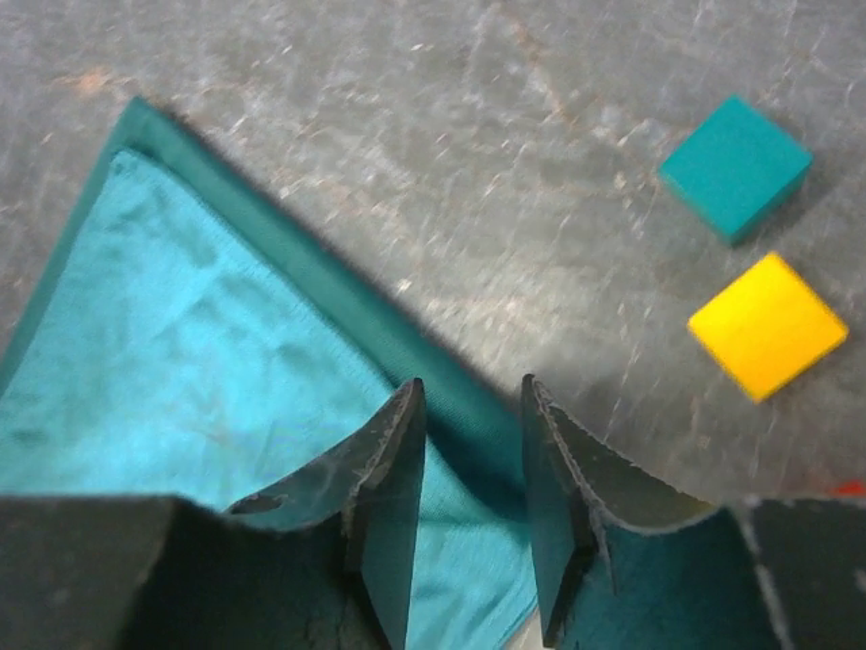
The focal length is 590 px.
Input: What distance lies between the cloth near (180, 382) and the tips of the gripper?
1. 15.2 centimetres
2. 127.5 centimetres
3. 30.9 centimetres
4. 62.7 centimetres
Output: 1
Input: Are my finger tips less than 10 centimetres off from the teal cube near (734, 169)?
1. No
2. Yes
Output: 2
Input: Does the yellow cube near (766, 328) lie left or right of the jaws?
1. right
2. left
Output: 1
